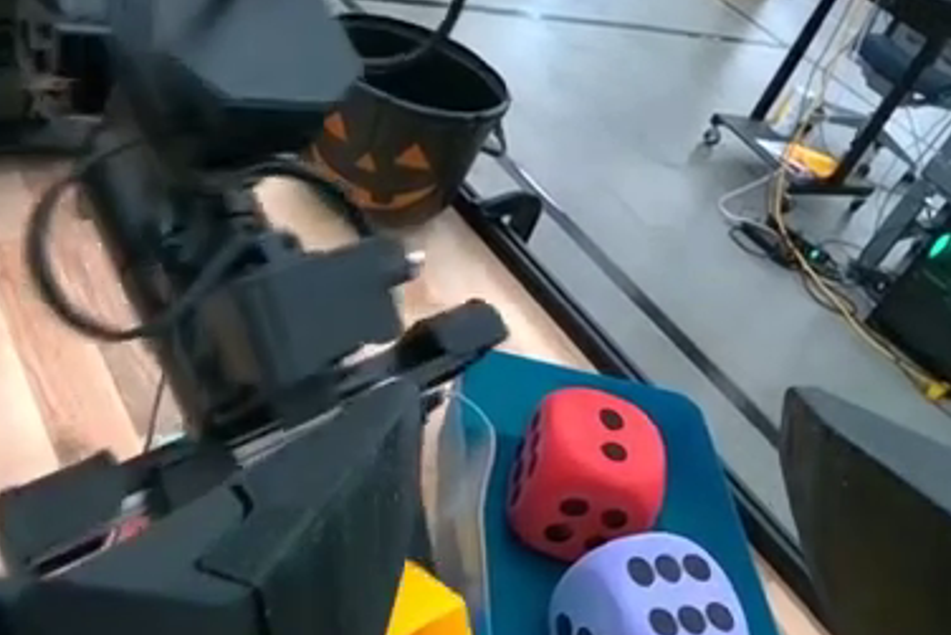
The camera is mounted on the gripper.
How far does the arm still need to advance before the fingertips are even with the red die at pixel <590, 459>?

12.8 in

